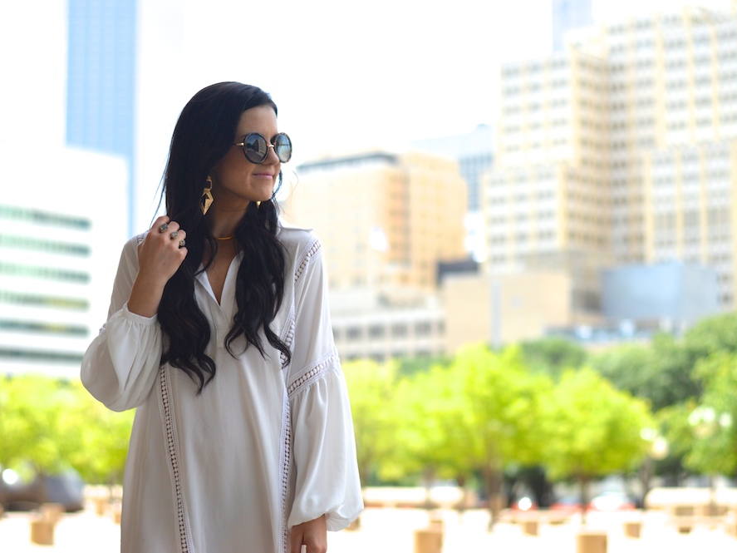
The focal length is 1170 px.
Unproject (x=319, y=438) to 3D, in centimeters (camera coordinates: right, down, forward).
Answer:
(-11, 37, 266)

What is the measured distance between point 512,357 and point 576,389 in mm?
5397

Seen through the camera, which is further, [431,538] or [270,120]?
[431,538]

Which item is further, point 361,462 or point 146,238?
point 361,462

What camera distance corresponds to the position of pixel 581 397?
38136 millimetres

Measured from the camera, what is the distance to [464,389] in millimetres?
32235

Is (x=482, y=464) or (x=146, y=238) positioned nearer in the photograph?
(x=146, y=238)

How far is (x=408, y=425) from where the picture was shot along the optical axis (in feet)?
121

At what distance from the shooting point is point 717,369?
109 ft

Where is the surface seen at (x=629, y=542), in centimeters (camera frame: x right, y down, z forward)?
(496, 505, 2236)

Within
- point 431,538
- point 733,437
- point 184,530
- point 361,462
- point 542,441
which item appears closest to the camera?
point 184,530

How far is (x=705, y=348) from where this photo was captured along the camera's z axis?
55534 millimetres

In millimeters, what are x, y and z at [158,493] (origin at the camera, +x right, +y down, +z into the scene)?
(-487, 502, 2718)

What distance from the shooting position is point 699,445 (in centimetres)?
2753

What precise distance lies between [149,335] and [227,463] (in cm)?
35

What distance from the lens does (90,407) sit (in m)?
38.0

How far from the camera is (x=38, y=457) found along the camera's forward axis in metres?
37.8

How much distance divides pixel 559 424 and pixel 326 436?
33912 mm

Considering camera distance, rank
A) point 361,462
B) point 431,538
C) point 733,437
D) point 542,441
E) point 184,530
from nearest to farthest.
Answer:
point 184,530
point 431,538
point 733,437
point 542,441
point 361,462

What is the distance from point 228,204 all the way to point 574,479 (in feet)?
152

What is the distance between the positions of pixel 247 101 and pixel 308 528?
3.36ft

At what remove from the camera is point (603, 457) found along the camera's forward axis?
1460 inches

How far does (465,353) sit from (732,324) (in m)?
28.1
